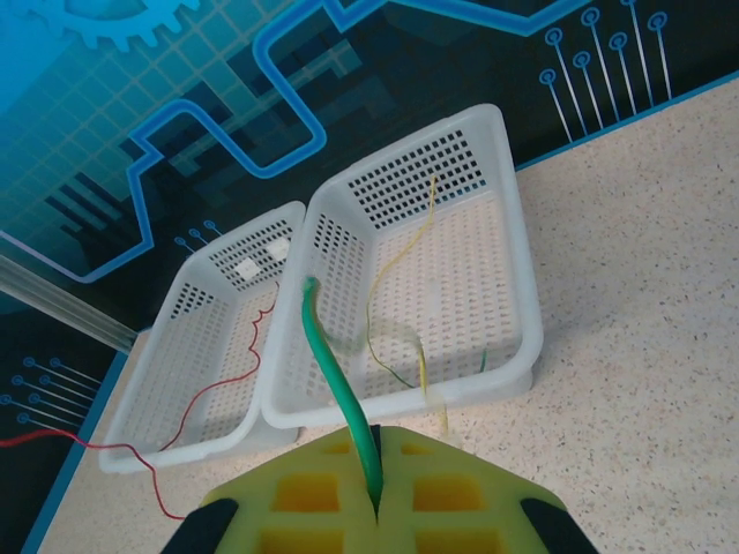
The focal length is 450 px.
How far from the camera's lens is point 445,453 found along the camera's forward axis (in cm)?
7.7

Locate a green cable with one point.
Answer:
(336, 381)

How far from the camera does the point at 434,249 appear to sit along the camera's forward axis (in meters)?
0.560

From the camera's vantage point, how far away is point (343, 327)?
0.533 m

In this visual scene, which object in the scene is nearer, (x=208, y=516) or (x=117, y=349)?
(x=208, y=516)

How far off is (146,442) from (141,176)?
37.0 centimetres

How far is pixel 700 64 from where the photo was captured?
480mm

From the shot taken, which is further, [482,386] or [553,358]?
[553,358]

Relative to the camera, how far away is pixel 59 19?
495 millimetres

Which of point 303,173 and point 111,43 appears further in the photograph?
point 303,173

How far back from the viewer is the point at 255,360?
2.093 ft

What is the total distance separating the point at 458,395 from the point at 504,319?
6.10 inches

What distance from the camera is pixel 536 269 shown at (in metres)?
0.466

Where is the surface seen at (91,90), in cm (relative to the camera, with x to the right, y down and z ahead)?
(-34.7, -23.8, 55.6)

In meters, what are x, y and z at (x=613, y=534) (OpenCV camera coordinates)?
(0.164, 0.172, 0.303)

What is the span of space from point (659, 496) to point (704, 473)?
0.105 feet

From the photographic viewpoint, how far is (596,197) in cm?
47.4

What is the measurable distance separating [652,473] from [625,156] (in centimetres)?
33.0

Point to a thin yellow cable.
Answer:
[403,251]
